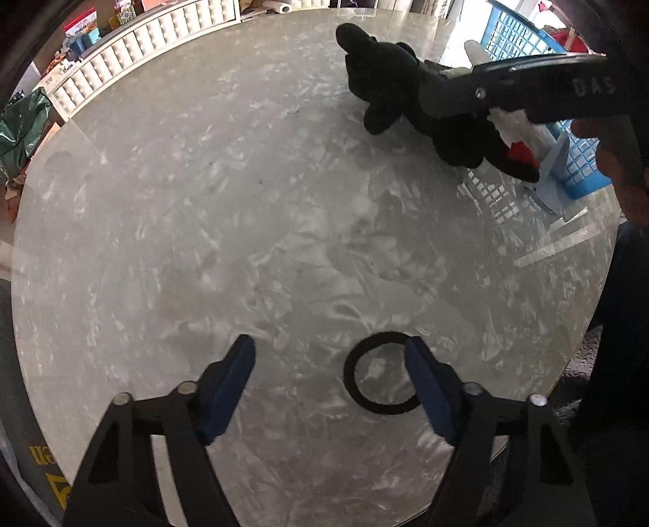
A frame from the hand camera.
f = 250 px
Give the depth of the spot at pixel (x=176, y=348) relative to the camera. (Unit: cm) About 10.5 centimeters.
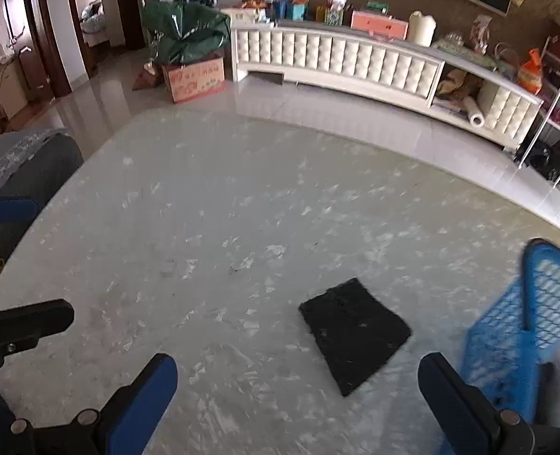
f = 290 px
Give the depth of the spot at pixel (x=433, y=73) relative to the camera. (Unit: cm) About 112.0 centimeters.
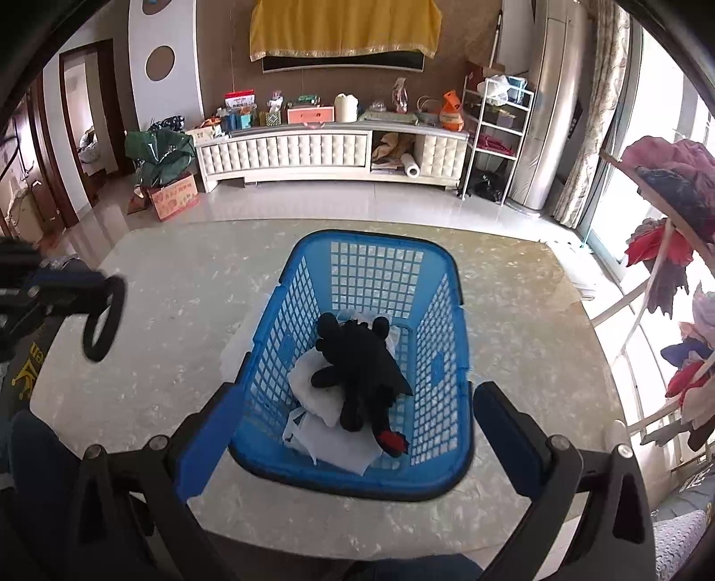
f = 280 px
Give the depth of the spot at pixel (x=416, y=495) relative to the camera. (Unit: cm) About 13.7 centimeters.
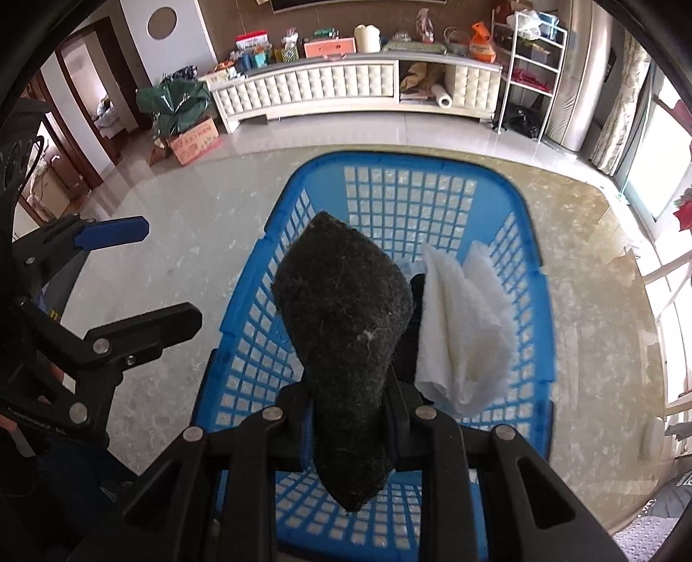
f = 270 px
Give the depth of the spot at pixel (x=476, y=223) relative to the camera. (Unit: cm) About 20.0 centimeters.
